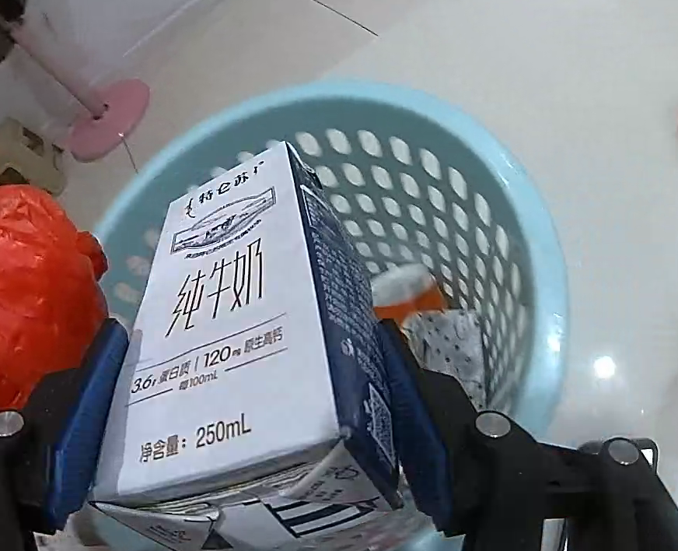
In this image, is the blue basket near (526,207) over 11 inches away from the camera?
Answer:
no
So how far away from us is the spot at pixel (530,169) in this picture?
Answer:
18.2 inches
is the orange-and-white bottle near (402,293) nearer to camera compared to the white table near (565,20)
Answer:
yes
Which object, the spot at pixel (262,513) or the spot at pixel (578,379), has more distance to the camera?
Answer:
the spot at pixel (578,379)
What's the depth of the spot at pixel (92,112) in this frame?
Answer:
57.5 inches
